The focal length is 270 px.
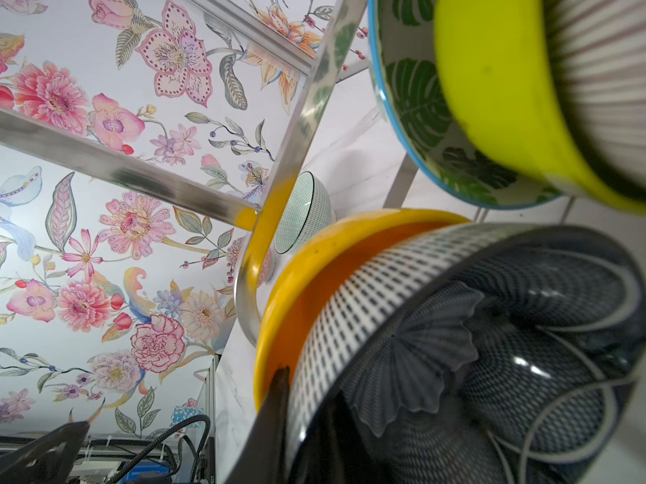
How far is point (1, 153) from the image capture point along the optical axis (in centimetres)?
45.9

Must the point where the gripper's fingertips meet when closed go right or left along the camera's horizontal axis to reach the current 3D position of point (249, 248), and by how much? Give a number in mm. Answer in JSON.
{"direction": "left", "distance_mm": 30}

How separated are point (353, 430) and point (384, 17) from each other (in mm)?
106

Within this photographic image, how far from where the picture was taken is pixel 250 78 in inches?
23.06

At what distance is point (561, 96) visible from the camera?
59mm

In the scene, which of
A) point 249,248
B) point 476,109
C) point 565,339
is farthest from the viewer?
point 249,248

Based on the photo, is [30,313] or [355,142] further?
[30,313]

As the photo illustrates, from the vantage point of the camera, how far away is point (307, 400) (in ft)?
0.218

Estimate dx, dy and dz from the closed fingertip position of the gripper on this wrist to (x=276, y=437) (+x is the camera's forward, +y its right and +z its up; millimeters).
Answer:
(-31, -2, 3)

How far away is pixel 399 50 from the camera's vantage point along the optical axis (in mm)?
84

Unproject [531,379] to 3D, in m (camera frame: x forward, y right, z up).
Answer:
(0.112, 0.078, -0.049)

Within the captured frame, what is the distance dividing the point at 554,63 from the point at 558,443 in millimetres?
118

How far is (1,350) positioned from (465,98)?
0.932 meters

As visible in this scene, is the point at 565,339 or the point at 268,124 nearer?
the point at 565,339

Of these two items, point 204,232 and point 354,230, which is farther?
point 204,232

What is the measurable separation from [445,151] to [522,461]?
0.114 m

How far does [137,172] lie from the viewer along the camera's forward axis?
11.0cm

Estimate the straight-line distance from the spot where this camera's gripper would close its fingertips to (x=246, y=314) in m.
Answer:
0.064

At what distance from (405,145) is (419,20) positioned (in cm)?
3.5

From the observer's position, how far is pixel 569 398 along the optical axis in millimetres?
105

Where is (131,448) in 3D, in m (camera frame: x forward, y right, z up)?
(0.709, -0.518, -0.520)

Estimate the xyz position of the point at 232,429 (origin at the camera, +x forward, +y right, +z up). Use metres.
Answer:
(0.483, -0.164, -0.311)

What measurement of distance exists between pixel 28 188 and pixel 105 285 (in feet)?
0.778

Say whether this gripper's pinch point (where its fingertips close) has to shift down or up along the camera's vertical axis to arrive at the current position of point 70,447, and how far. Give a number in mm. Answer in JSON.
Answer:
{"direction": "down", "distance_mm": 81}

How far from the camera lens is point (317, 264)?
0.085 metres

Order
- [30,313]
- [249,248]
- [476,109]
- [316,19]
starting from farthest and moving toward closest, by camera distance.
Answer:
1. [30,313]
2. [316,19]
3. [249,248]
4. [476,109]

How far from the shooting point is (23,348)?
1.864 ft
